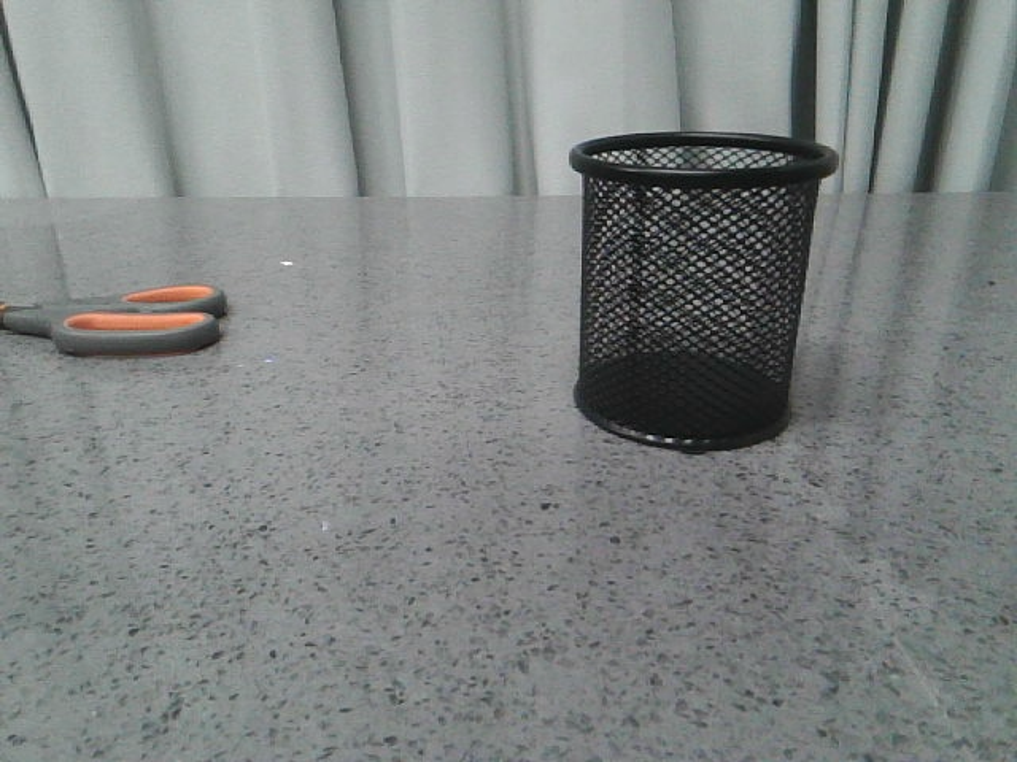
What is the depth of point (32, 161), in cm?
65.9
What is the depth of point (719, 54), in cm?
67.3
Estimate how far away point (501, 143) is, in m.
0.667
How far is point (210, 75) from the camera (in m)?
0.677
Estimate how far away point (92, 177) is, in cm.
66.2
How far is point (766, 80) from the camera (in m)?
0.666
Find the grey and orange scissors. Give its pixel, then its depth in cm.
(143, 321), 37.1 cm
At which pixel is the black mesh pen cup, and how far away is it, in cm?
(695, 280), 24.9 cm
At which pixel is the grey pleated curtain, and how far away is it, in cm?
(99, 97), 63.7 cm
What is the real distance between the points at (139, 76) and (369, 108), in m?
0.187
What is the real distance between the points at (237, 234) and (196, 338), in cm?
40.4
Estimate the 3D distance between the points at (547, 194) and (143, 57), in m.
0.350
